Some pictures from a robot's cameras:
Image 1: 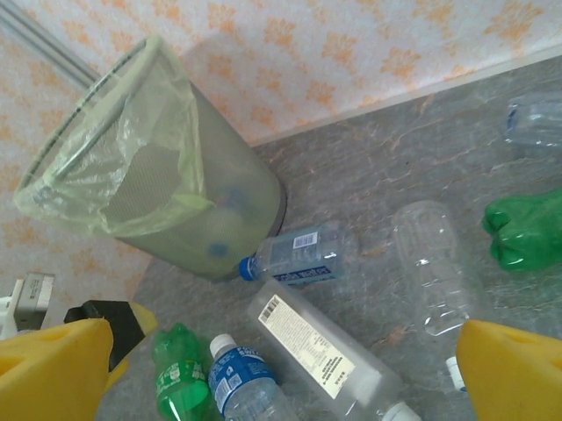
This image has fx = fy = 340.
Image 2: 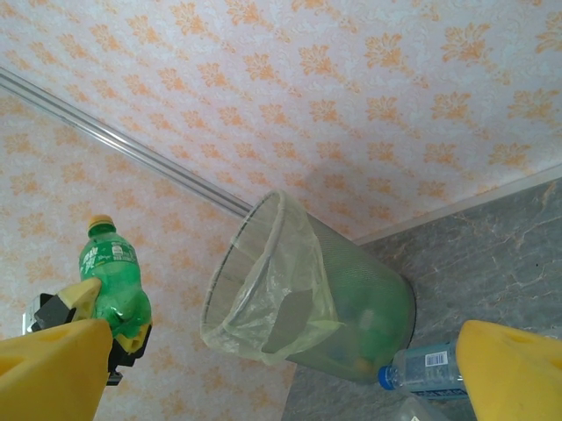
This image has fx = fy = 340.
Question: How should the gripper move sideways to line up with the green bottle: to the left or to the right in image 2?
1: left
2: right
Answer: 1

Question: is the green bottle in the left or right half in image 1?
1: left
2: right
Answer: 1

